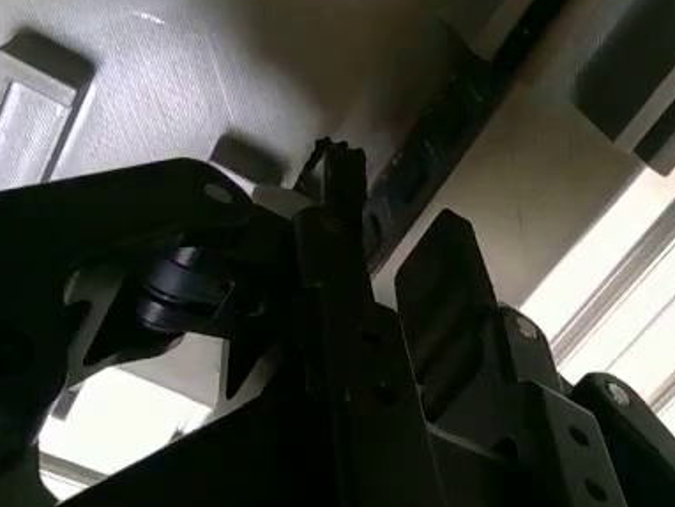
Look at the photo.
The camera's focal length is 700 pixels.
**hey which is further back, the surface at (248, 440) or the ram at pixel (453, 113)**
The ram at pixel (453, 113) lies farther out.

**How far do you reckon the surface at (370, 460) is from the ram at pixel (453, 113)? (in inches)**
That's roughly 3.6 inches.

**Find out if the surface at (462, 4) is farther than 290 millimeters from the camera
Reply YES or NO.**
NO.

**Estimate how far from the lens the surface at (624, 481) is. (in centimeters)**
Depth: 9.9 centimeters.

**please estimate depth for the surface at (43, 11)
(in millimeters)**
Roughly 145 millimeters from the viewpoint.

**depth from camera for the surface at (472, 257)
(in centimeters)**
Roughly 13.4 centimeters.

